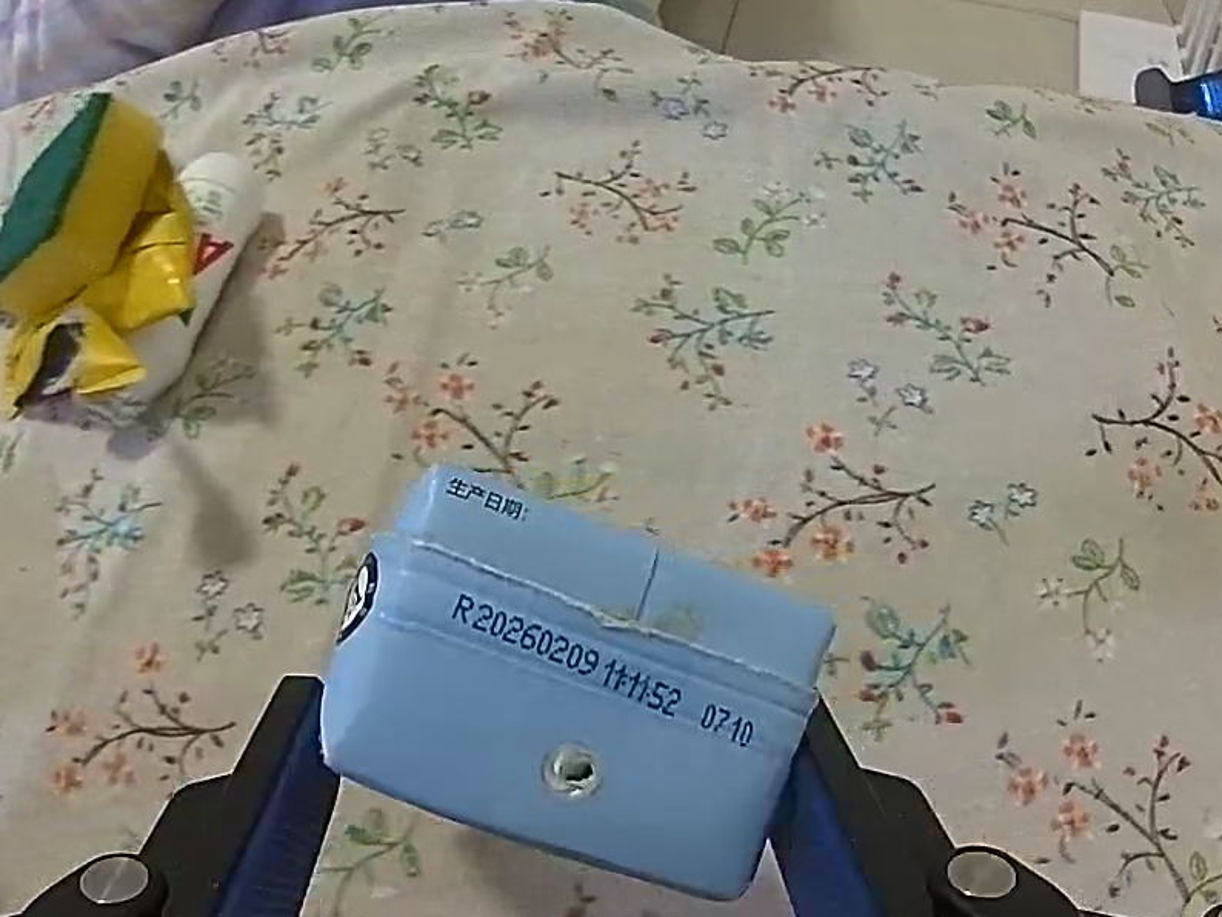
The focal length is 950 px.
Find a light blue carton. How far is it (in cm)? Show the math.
Position in the image: (554, 680)
Edges: (347, 605), (789, 761)
Span in the image = sqrt((789 - 347)^2 + (761 - 605)^2) = 469 px
True span: about 5.1 cm
Depth = focal length * true span / span in the image = 950 * 5.1 / 469 = 10.3 cm
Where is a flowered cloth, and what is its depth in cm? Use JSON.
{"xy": [1024, 382], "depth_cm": 27.7}
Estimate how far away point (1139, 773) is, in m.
0.204
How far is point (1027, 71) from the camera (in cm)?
90.8
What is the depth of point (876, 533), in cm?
25.6
